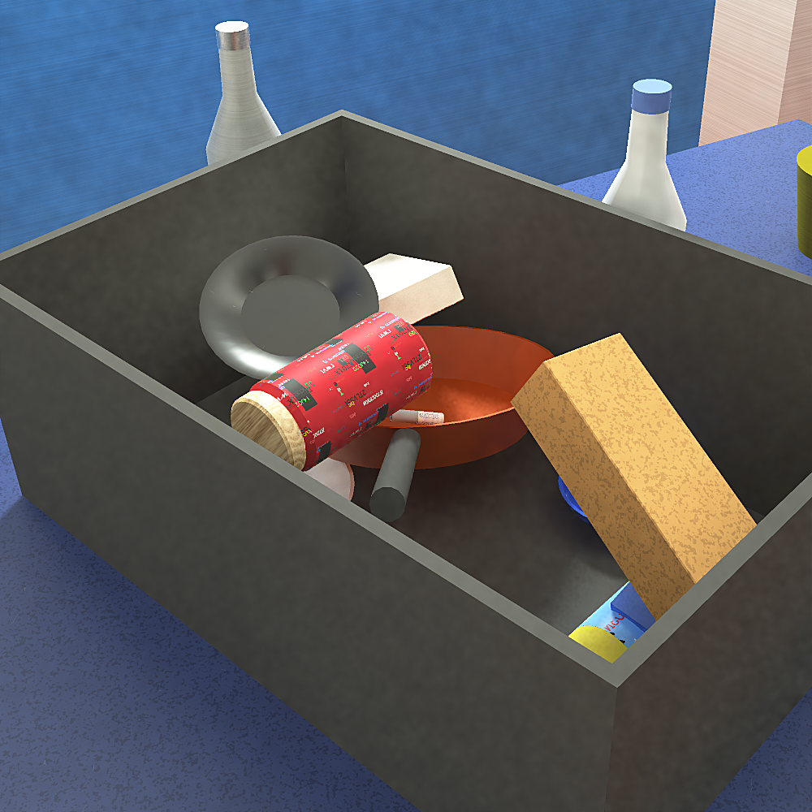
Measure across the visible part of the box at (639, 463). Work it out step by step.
Physical span ≈ 8.7 cm
Edges: (578, 505), (689, 431)
Span in pixels = √((689 − 578)² + (505 − 431)²) = 133 px
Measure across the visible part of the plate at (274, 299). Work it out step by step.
Physical span ≈ 13.8 cm
Edges: (206, 339), (352, 255)
Span in pixels = √((352 − 206)² + (339 − 255)²) = 168 px
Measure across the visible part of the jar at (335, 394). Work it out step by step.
Physical span ≈ 6.8 cm
Edges: (307, 353), (362, 434)
Span in pixels = √((362 − 307)² + (434 − 353)²) = 98 px
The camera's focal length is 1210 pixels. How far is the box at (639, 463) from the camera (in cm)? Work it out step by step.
Distance = focal length × physical span ÷ span in pixels = 1210 × 8.7 ÷ 133 = 79.2 cm
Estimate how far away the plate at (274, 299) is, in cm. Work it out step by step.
Distance = focal length × physical span ÷ span in pixels = 1210 × 13.8 ÷ 168 = 99.4 cm
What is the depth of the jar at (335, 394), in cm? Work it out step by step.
Distance = focal length × physical span ÷ span in pixels = 1210 × 6.8 ÷ 98 = 84.0 cm
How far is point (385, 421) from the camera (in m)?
1.005
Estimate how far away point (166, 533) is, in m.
0.852
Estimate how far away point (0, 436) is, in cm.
110.3
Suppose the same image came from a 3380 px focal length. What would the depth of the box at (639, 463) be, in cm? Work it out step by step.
Distance = focal length × physical span ÷ span in pixels = 3380 × 8.7 ÷ 133 = 221.1 cm
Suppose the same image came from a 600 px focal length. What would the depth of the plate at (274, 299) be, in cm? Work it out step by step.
Distance = focal length × physical span ÷ span in pixels = 600 × 13.8 ÷ 168 = 49.3 cm
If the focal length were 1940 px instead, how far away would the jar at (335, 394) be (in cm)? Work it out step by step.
Distance = focal length × physical span ÷ span in pixels = 1940 × 6.8 ÷ 98 = 134.6 cm
